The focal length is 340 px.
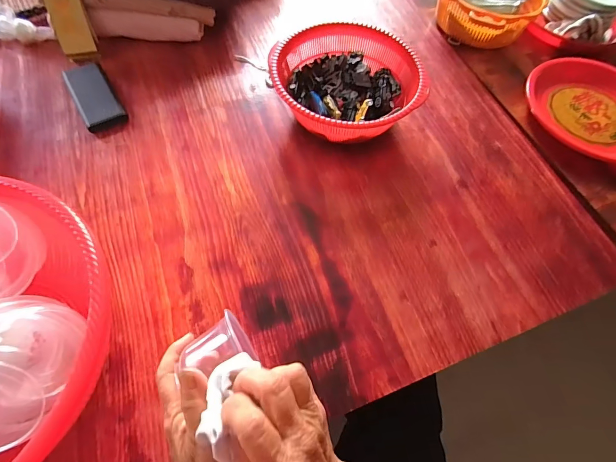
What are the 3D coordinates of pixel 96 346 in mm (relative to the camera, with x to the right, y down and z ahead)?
(-185, 103, 308)

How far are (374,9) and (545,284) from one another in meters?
0.678

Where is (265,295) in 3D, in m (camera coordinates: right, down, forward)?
(-0.054, 0.086, 0.452)

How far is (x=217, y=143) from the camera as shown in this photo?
1.875 ft

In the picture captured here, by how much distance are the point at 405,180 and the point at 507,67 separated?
0.379m

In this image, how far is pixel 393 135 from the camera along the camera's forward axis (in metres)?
0.589

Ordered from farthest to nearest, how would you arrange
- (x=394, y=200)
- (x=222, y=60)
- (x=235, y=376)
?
(x=222, y=60) > (x=394, y=200) > (x=235, y=376)

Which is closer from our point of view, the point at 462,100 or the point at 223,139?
the point at 223,139

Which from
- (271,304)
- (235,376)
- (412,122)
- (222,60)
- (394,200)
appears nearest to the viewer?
(235,376)

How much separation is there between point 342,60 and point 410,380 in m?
0.480

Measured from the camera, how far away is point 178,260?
1.549 feet

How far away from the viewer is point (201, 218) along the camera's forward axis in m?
0.503

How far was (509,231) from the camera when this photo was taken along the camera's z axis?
50.6 centimetres

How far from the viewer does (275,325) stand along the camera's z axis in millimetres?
434

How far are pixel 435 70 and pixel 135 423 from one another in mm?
740

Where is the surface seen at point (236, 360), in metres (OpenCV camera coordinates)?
(-0.055, 0.102, 0.267)

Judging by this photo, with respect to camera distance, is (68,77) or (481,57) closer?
(68,77)

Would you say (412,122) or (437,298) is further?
(412,122)

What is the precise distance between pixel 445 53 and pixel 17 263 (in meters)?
0.780

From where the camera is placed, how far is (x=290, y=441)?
8.87 inches

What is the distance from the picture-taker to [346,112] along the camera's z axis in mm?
545

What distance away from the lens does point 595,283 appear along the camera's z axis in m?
0.466

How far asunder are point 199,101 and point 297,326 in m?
0.429
